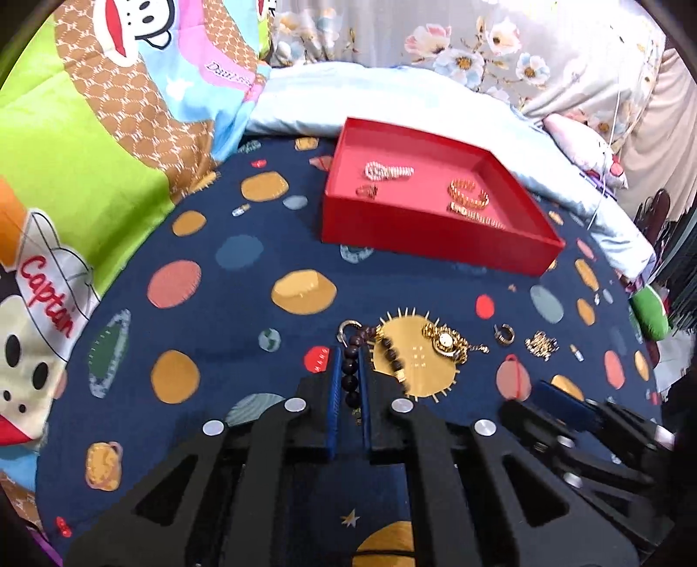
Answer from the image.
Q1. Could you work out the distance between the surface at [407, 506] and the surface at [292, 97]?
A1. 23.5 inches

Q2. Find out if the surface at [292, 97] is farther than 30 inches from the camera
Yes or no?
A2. no

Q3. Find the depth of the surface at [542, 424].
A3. 3.8 inches

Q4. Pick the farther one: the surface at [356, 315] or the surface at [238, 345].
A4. the surface at [356, 315]

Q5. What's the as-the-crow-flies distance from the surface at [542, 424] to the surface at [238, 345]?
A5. 7.2 inches

